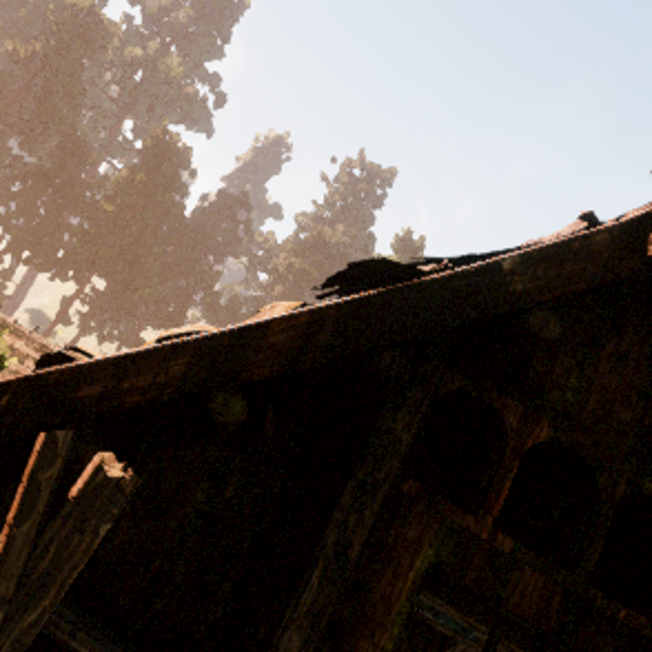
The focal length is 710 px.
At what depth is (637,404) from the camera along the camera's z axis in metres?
5.34

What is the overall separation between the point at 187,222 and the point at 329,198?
1776 centimetres

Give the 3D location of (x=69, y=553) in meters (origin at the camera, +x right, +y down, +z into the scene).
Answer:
(-0.58, 0.51, 1.60)

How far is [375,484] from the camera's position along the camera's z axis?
4678mm

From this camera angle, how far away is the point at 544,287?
476cm

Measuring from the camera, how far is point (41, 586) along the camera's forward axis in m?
1.55

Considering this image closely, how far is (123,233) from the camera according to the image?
58.4 metres

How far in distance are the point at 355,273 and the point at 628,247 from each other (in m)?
1.71

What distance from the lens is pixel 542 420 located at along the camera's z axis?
5.11m

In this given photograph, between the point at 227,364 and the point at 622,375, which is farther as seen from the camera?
the point at 622,375

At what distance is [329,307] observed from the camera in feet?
14.4

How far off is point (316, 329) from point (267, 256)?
73.6 metres

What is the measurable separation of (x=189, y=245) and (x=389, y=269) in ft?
205

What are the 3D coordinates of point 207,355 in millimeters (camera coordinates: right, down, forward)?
(-711, 163, 4166)

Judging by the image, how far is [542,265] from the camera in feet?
15.7

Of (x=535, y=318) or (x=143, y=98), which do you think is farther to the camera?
(x=143, y=98)

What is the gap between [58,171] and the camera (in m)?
57.3

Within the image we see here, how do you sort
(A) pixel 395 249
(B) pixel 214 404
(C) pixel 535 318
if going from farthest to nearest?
(A) pixel 395 249
(C) pixel 535 318
(B) pixel 214 404

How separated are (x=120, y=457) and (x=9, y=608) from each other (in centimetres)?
304

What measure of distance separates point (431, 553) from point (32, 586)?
3583 mm

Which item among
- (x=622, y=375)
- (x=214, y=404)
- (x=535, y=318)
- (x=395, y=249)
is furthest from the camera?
(x=395, y=249)

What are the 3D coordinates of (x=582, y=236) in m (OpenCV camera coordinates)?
(1.58, -0.61, 4.92)

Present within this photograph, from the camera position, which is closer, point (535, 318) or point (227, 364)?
point (227, 364)
